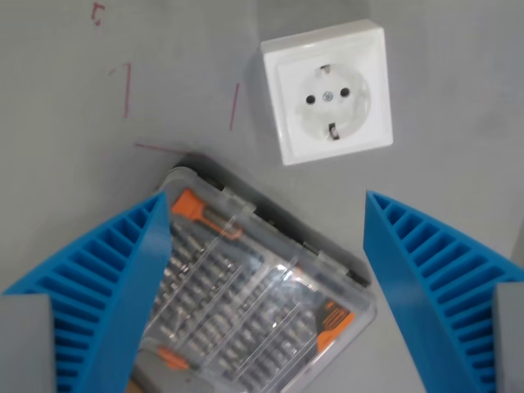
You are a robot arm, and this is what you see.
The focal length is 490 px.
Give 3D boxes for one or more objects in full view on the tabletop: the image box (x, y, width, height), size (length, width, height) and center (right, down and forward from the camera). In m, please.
white power socket: [261, 20, 131, 145]; [0.062, 0.060, 0.051]; [0.035, -0.060, 0.280] m

